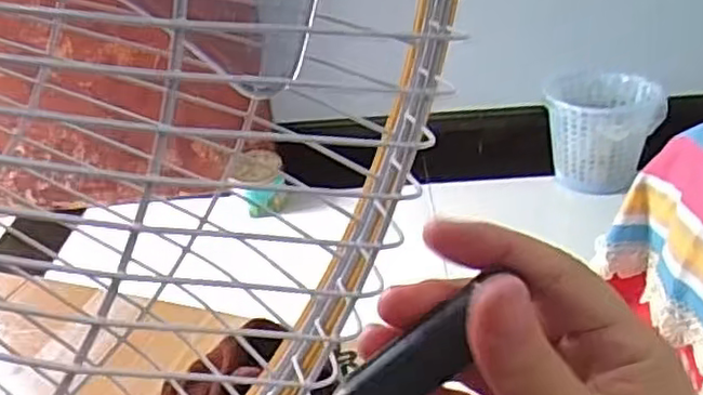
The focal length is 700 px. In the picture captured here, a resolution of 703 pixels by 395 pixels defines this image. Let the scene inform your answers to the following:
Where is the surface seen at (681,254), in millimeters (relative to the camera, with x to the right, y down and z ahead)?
(411, 71, 879)

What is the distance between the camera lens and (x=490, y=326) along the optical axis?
18.6 cm

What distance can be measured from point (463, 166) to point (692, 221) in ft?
3.81

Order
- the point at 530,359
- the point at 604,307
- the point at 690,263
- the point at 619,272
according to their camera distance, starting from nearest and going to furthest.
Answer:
the point at 530,359 < the point at 604,307 < the point at 690,263 < the point at 619,272

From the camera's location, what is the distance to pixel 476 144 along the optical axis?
198.5 cm

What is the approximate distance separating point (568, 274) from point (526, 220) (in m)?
1.75

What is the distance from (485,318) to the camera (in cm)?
18.6

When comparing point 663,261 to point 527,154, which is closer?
point 663,261

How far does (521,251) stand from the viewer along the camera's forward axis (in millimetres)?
206

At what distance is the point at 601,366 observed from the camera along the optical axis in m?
0.21

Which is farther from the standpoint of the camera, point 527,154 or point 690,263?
point 527,154

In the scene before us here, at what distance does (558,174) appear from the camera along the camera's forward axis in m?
1.83

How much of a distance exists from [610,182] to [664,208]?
798mm

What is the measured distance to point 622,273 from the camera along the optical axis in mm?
1036

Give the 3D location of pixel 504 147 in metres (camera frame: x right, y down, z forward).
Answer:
(0.424, -0.137, 1.939)

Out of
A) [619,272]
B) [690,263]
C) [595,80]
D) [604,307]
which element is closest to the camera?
[604,307]

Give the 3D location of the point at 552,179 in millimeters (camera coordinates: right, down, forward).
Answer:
(535, -49, 1872)

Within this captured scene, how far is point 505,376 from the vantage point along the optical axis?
0.19m

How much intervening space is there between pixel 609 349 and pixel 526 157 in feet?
5.76

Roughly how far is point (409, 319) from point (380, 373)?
0.70 inches

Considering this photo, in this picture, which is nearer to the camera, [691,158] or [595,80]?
[691,158]

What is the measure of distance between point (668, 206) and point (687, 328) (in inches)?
6.26

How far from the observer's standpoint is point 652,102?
5.605 ft
